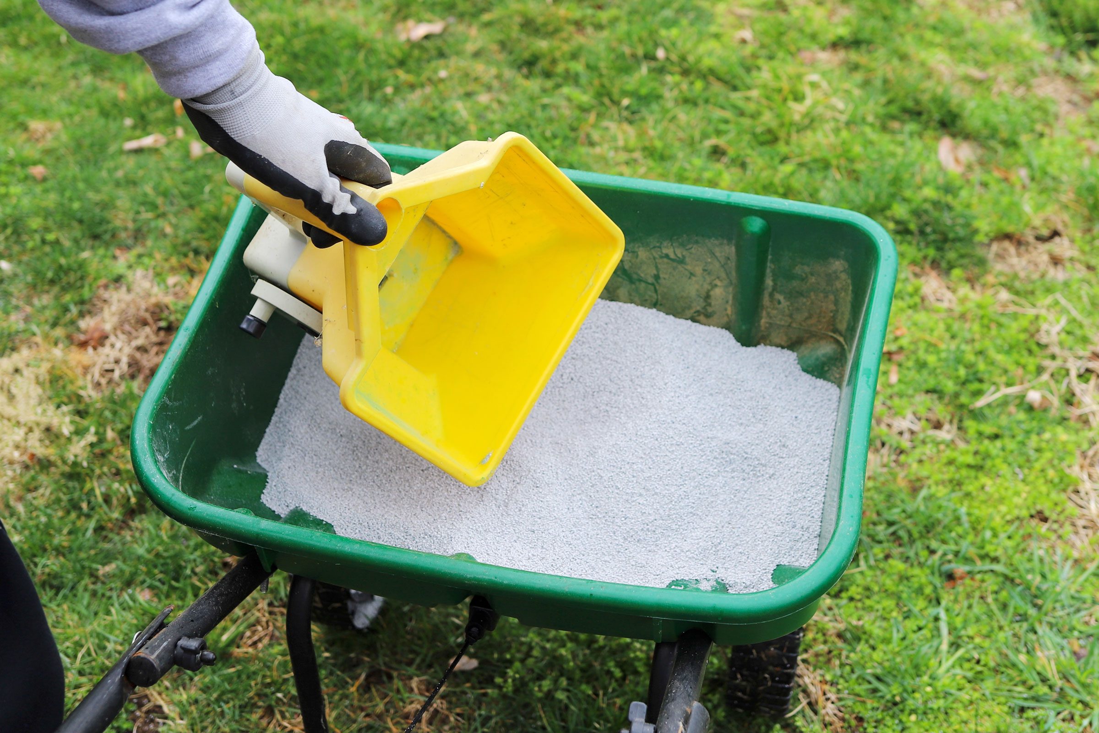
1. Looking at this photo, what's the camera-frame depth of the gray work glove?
Looks like 780 mm.
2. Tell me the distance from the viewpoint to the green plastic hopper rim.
Around 769 mm.
